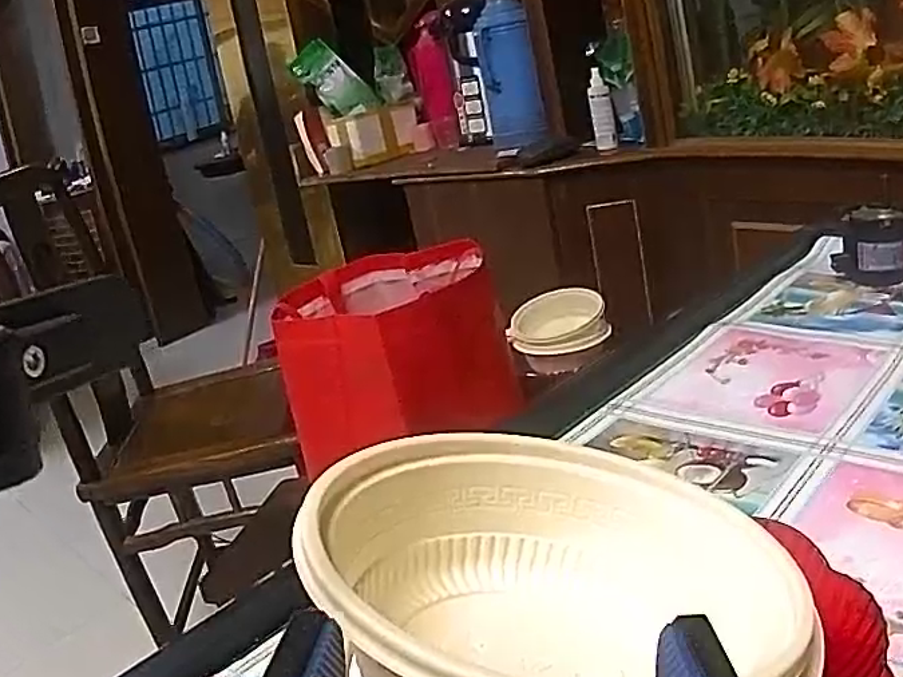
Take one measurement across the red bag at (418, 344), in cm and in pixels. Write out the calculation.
Actual span ≈ 21.8 cm
Endpoints: (286, 384), (501, 320)
Span in pixels = sqrt((501 - 286)^2 + (384 - 320)^2) = 224 px
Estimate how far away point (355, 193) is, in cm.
219.4
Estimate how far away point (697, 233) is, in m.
1.593
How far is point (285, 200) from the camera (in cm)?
235.4
